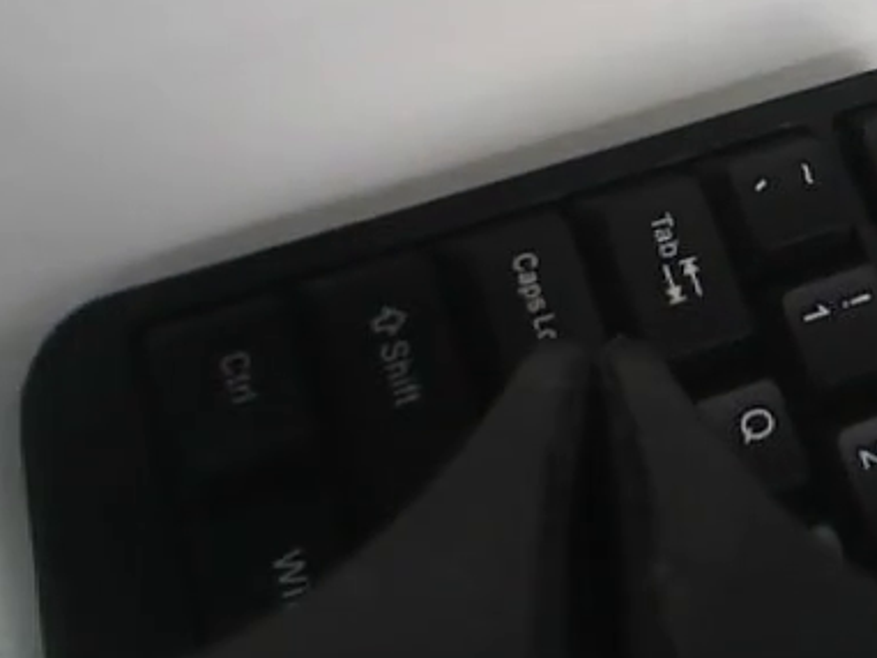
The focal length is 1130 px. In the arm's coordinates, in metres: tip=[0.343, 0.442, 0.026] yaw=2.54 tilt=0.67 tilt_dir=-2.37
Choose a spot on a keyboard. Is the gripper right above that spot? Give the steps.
Keyboard: at (857, 325)
Spot straight below the gripper: (536, 487)
Gap right in the image ≈ 0.040 m
Gap up in the image ≈ 0.021 m
Image right, in the arm's axes = (cos(yaw), sin(yaw)) = (cos(2.54), sin(2.54)) = (-0.824, 0.566)
Image up, in the arm's axes = (-sin(yaw), cos(yaw)) = (-0.566, -0.824)
Move = gap right · image right + gap up · image up = 0.040 · (-0.824, 0.566) + 0.021 · (-0.566, -0.824) = (-0.045, 0.005) m
New position = tip + move = (0.343, 0.442) + (-0.045, 0.005) = (0.298, 0.447) m
Length of the move = √((-0.045)² + 0.005²) = 0.045 m
Lined up (within 0.02 m)? 0.045 ≥ 0.02, so no
